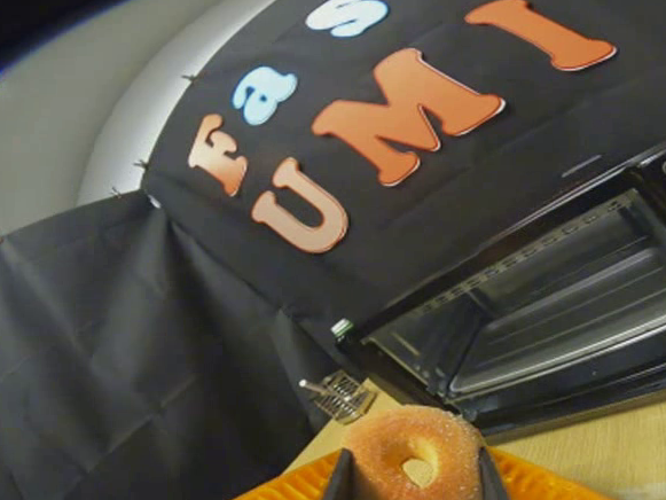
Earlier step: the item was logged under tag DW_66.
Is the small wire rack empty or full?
The small wire rack looks mostly empty, with a thin light-coloured stick poking out.

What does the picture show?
A sugar-coated donut is at a gripper's dark fingers above an orange object, with a wooden table, a small wire rack, a black glass-fronted appliance or case, and a black backdrop with colourful letters behind.

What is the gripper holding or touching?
It appears to be holding a sugar-coated ring donut between its dark fingers.

Guess how far the spot at pixel <404, 202> is from the lens. Give it in millimeters.
964mm

depth from camera for the point located at <588, 296>
Give it in millimeters.
271mm

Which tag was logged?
DW_66

